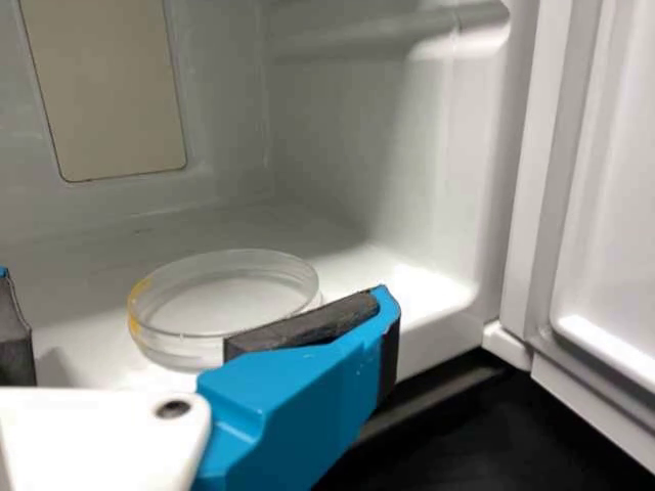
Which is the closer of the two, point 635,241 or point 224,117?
point 635,241

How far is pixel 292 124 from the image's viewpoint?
1.366ft

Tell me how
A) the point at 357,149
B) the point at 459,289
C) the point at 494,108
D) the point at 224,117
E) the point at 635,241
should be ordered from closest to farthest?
the point at 635,241
the point at 494,108
the point at 459,289
the point at 357,149
the point at 224,117

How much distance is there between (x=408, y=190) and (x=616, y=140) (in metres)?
0.125

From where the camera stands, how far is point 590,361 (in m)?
0.201

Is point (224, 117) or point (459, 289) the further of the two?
point (224, 117)

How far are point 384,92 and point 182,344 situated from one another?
7.57 inches

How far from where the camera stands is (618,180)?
0.179m

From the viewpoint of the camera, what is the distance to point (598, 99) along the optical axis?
179mm

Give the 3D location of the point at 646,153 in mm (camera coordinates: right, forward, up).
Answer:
(116, 166, 32)

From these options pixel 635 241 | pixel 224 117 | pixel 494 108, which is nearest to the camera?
pixel 635 241

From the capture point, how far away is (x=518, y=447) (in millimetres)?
246

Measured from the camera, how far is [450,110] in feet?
0.789

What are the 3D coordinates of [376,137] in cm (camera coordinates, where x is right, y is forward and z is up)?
(3.5, 30.8, 7.0)

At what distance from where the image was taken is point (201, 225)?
16.04 inches

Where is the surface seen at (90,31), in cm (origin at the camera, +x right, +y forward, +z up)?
(-18.6, 36.9, 16.8)

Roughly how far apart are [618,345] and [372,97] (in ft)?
0.655

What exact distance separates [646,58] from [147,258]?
1.025 feet

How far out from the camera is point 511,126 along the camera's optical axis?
0.217 metres

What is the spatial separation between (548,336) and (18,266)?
1.153 feet

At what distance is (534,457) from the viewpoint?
0.782 feet

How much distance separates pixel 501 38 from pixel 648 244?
106 millimetres
